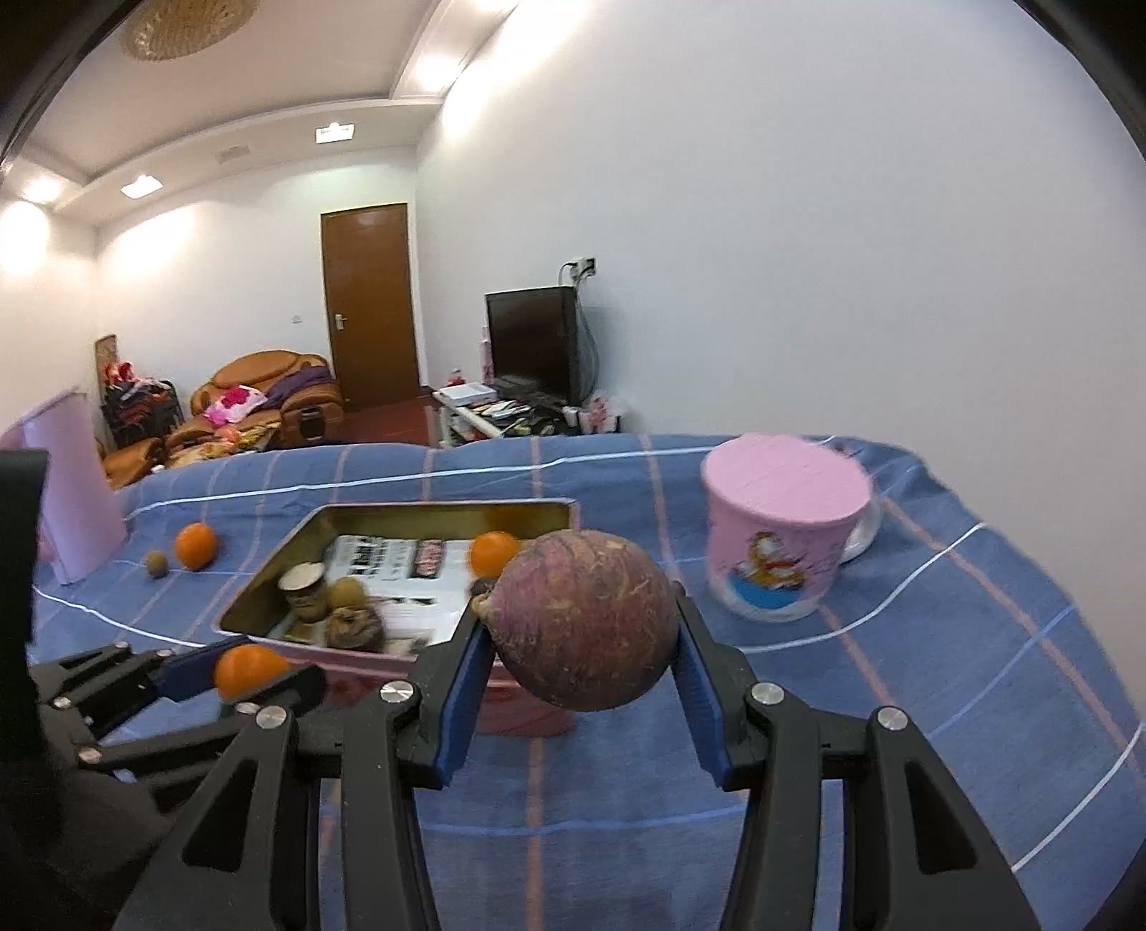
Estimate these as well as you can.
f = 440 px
If the image were flipped top-to-bottom, would the purple round fruit at pixel (579, 615) lie to the left or right of the pink cup?
A: right
B: left
B
If a vertical crop line were drawn between the pink cup and the purple round fruit at pixel (579, 615), which side, left or right, should you keep to retain the purple round fruit at pixel (579, 615)?
A: left
B: right
A
Photographed from the same distance, which would take up fewer pixels in the image, the purple round fruit at pixel (579, 615) or the pink cup?
A: the pink cup
B: the purple round fruit
B
Someone ordered these by distance from the lens, farthest first: the purple round fruit at pixel (579, 615), then the pink cup. Is that wrong or correct?
A: correct
B: wrong
B
Someone says the pink cup is farther from the camera than the purple round fruit at pixel (579, 615). Are they right?
A: yes
B: no
A
